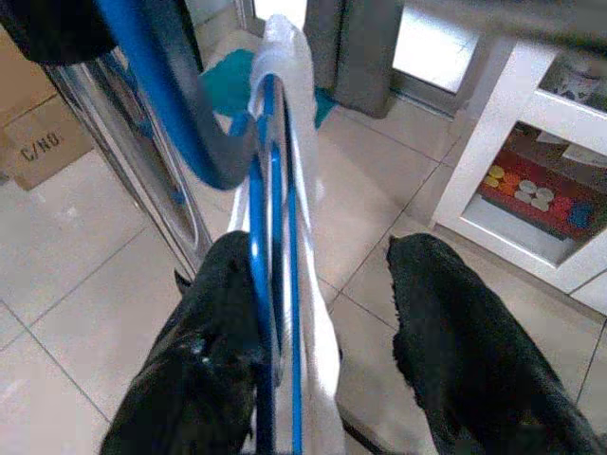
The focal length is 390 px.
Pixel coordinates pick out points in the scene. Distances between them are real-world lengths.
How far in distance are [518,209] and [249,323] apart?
1.043m

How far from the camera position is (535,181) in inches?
36.88

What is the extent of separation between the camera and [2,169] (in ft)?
3.601

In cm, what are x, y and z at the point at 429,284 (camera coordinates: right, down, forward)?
(2.5, 1.2, 7.6)

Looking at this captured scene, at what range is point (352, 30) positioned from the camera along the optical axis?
3.410ft

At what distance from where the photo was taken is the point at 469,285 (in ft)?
0.237

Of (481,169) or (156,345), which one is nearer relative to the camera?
(156,345)

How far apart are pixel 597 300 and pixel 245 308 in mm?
1039

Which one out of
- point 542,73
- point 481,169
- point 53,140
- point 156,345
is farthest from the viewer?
point 53,140

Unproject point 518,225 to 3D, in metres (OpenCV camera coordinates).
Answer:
(0.535, 0.002, 0.952)

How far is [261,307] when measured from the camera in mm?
79

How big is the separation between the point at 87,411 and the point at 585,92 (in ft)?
3.811

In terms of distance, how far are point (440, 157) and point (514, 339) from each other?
1.203 m

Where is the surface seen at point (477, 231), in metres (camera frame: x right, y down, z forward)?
(0.430, 0.018, 0.947)

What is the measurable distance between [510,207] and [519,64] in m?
0.437

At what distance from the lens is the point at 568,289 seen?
887 millimetres

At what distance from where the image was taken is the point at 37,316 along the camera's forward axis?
3.170 ft

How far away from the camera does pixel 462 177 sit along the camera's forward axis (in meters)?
0.856

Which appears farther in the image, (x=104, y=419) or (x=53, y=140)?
(x=53, y=140)

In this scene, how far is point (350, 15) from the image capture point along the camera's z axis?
3.311ft

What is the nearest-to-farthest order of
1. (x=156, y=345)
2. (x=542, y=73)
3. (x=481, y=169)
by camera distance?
(x=156, y=345), (x=542, y=73), (x=481, y=169)

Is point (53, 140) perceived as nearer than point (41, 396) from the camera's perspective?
No

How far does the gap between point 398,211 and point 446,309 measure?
1.044m
